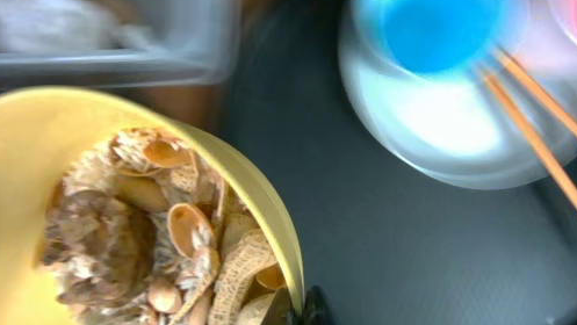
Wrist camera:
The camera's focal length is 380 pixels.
From where the picture was taken, the spot at [207, 33] is about 292 millimeters away.
From where the picture was taken, the spot at [462, 89] is about 280 millimeters away.
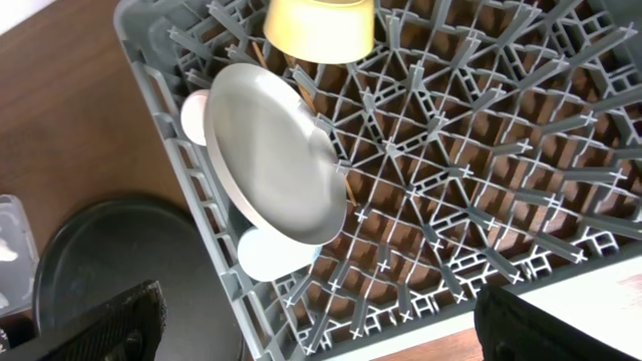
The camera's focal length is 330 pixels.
From where the picture was taken, the spot at [329, 91] is about 405 millimeters away.
From where the picture was taken, the spot at [617, 326] is about 345 millimeters away.
